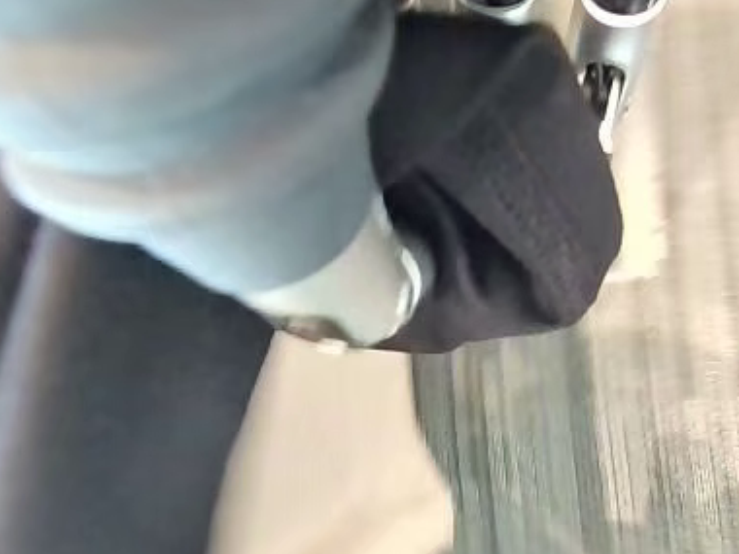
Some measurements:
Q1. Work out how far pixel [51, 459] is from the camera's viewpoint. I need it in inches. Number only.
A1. 4.3

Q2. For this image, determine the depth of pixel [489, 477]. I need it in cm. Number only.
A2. 68.1

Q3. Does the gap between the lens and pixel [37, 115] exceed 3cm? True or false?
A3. True.

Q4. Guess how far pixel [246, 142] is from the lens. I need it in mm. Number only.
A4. 77

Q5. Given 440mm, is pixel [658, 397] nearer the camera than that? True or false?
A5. False.

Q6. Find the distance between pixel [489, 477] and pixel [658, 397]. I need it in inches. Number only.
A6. 8.5

